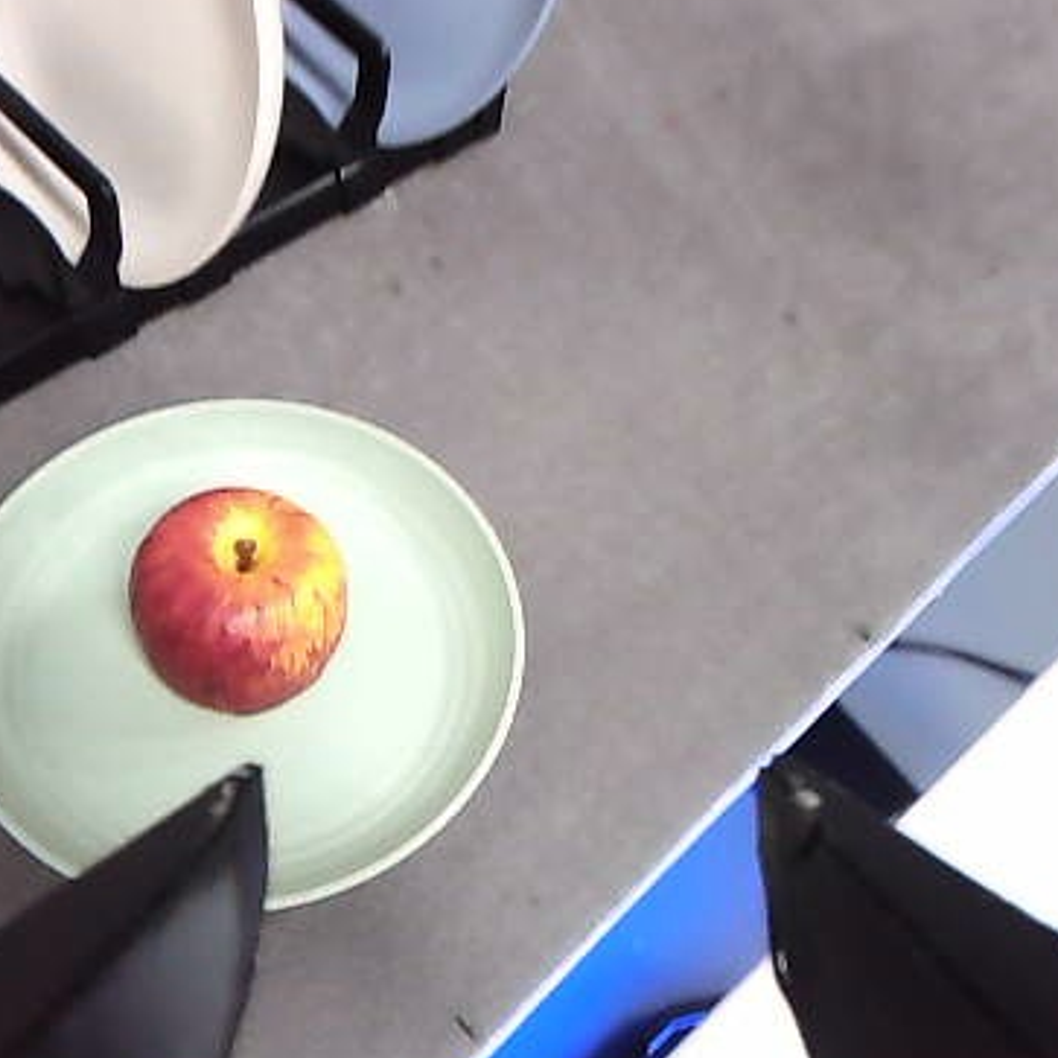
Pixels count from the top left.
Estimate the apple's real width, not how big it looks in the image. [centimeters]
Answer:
7.0 centimeters.
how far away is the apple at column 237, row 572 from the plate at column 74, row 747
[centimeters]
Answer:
9.0 centimeters.
